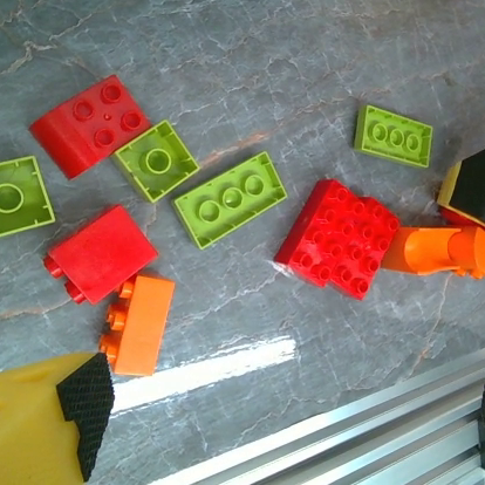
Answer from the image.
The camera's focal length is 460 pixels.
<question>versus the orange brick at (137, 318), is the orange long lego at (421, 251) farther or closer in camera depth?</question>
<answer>Farther</answer>
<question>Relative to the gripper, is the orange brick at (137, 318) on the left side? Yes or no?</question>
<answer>Yes</answer>
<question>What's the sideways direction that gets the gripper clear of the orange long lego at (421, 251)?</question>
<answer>Left</answer>
